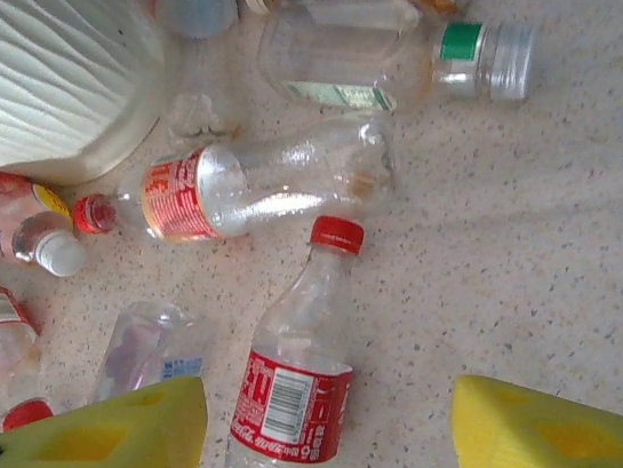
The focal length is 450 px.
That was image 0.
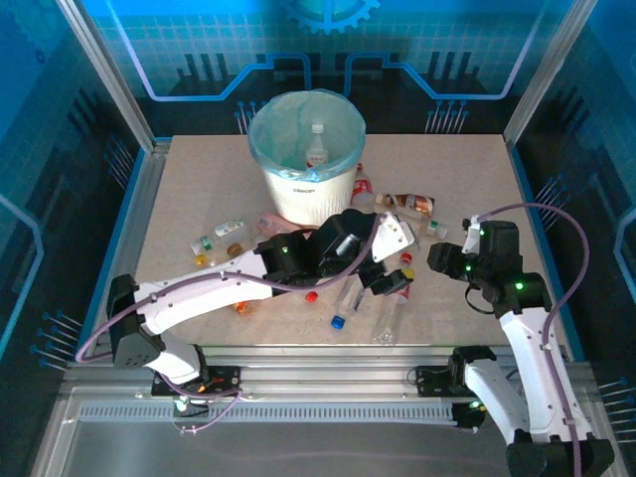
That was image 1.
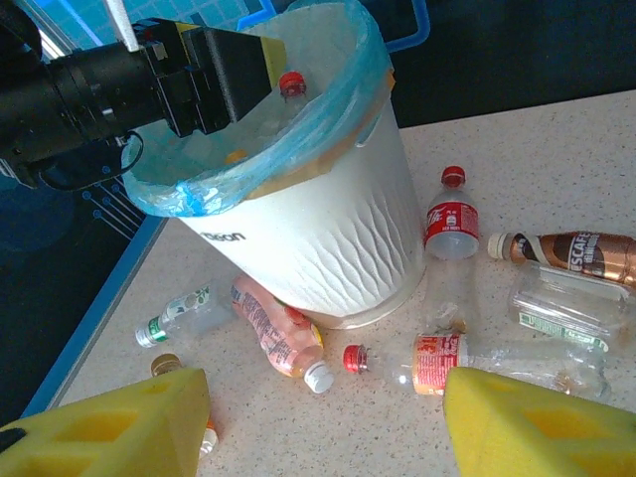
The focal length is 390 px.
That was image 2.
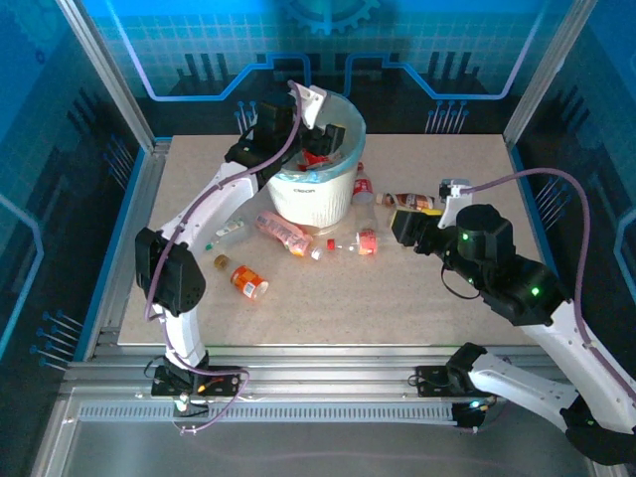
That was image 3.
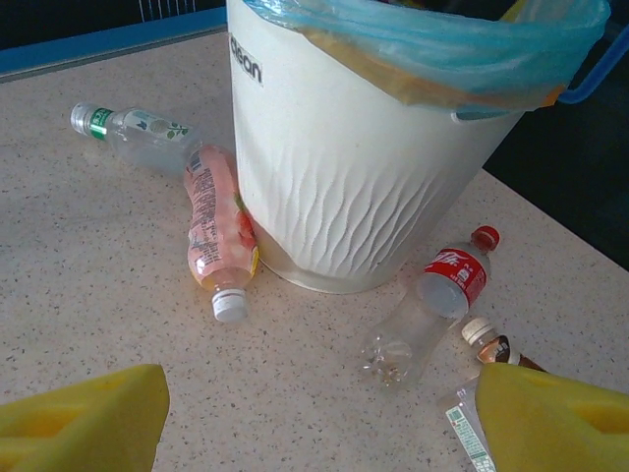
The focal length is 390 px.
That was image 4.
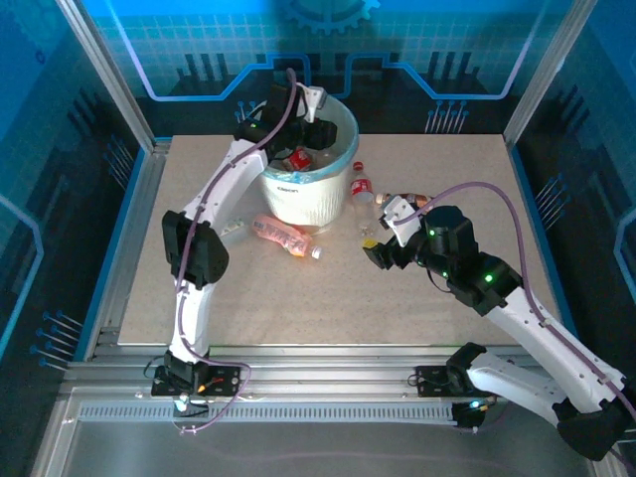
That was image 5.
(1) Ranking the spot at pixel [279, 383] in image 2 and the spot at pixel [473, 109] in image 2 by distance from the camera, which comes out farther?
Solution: The spot at pixel [473, 109] in image 2
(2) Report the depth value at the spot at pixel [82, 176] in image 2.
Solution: 801 millimetres
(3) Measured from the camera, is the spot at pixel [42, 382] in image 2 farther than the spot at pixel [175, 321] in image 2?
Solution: Yes
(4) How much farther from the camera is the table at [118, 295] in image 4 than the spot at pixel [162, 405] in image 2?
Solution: 311 millimetres
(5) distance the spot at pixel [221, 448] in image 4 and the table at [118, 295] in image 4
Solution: 179 millimetres
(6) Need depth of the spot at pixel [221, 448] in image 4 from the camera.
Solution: 318 millimetres
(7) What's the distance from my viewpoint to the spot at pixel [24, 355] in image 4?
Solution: 334 millimetres
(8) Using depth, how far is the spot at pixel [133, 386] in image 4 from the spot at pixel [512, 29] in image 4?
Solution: 215 millimetres
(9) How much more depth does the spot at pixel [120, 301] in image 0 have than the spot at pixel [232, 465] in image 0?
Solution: 125 millimetres
